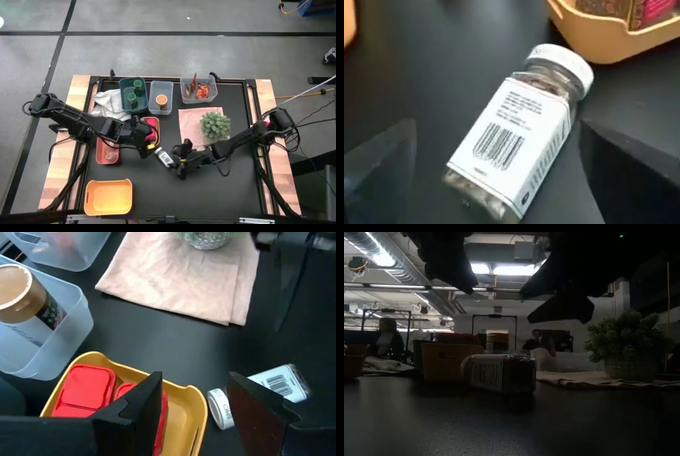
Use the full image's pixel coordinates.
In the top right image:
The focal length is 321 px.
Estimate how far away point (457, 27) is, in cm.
30.1
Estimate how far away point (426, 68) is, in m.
0.28
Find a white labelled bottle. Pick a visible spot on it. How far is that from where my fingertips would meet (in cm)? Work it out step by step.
Where the fingertips would meet: pixel (504, 135), depth ≈ 10.9 cm
White labelled bottle: pixel (521, 135), depth ≈ 17.3 cm
Ahead = object depth − fingertip depth = 17.3 − 10.9 = 6.4 cm
Right of the fingertips ≈ 1.5 cm
Down from the fingertips ≈ 1.1 cm
Straight-line distance = √(ahead² + right² + down²) = √(6.4² + 1.5² + 1.1²) = 6.7 cm
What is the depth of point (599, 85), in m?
0.23
